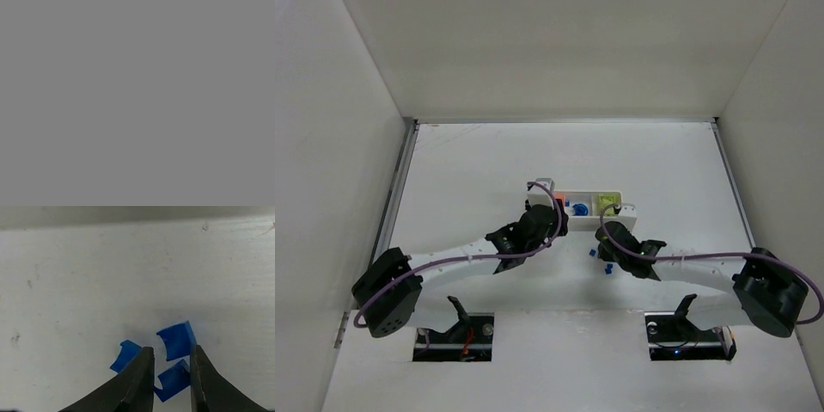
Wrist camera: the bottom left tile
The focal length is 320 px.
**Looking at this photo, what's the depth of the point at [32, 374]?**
approx. 201 millimeters

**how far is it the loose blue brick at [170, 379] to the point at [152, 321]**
approx. 31 millimeters

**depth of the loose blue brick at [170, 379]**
approx. 164 millimeters

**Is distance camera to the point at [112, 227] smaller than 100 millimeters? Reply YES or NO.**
NO

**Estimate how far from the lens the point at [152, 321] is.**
approx. 171 millimeters

